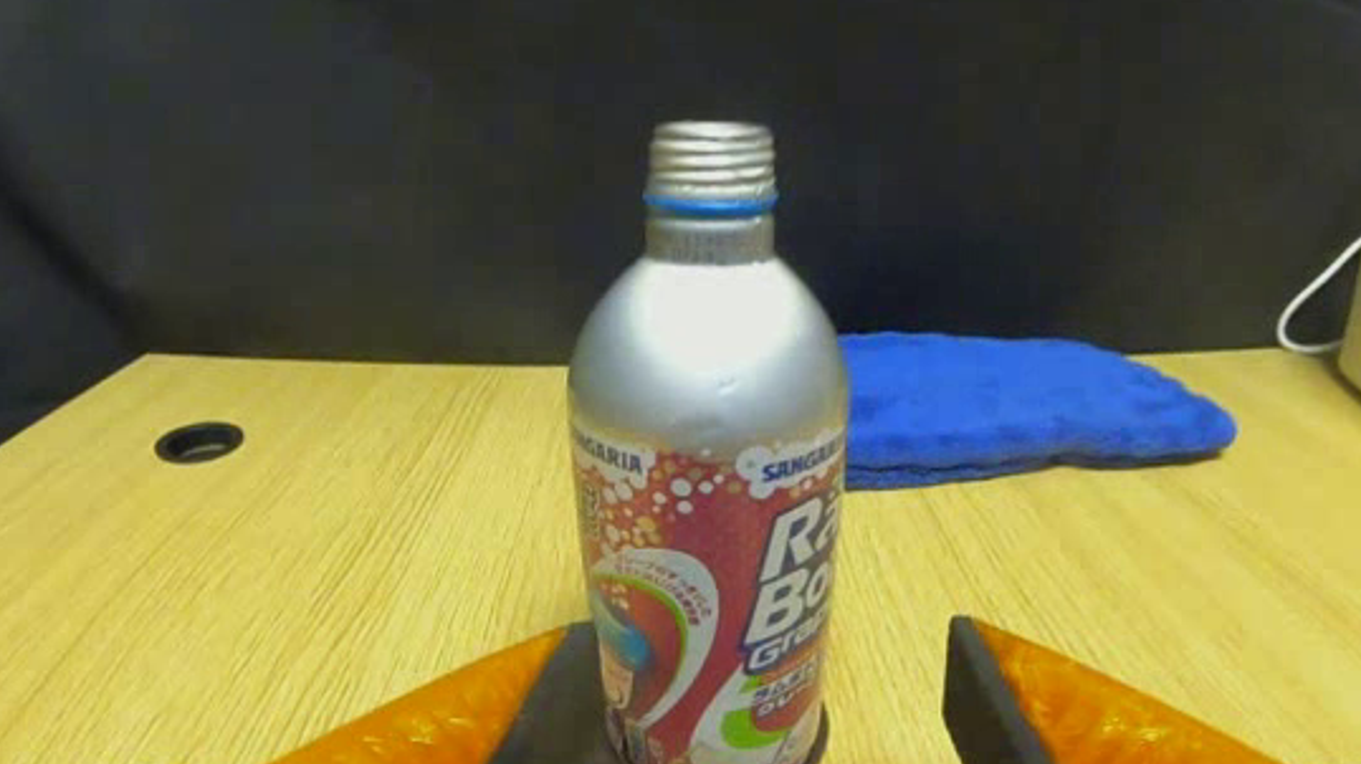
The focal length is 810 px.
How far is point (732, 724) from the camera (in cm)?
16.7
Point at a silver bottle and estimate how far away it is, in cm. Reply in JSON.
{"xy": [707, 378], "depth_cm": 13.8}
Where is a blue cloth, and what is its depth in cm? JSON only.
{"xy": [965, 403], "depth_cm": 39.5}
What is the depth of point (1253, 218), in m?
0.49
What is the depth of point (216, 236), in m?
0.46
